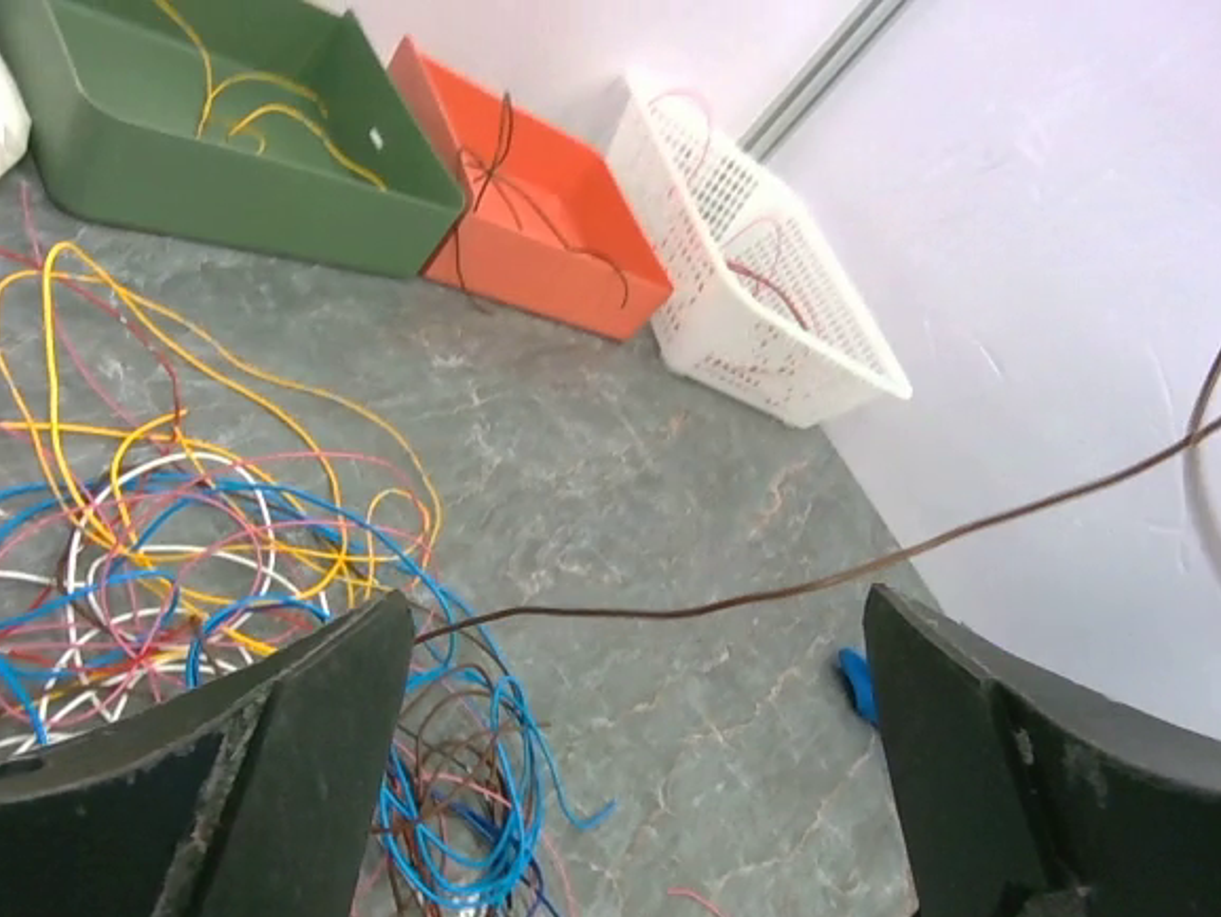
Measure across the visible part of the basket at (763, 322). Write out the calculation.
True span ≈ 33.4 cm
Edge pixels: (625, 109), (819, 421)
Apparent span = √((819 − 625)² + (421 − 109)²) = 367 px
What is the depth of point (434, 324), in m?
0.512
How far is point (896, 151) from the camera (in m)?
0.859
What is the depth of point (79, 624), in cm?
27.0
